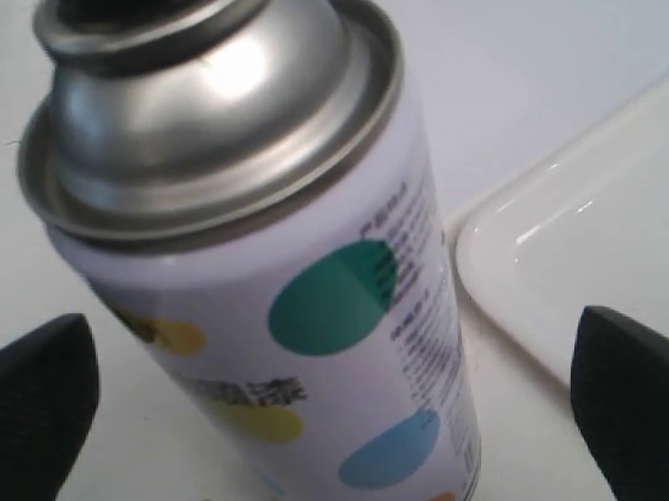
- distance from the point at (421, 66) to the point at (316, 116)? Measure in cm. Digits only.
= 24.6
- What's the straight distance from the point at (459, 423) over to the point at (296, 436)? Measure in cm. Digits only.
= 4.8
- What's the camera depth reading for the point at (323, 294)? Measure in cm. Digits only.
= 8.1
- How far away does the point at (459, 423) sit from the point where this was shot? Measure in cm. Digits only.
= 14.0
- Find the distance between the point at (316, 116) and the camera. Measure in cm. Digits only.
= 7.3
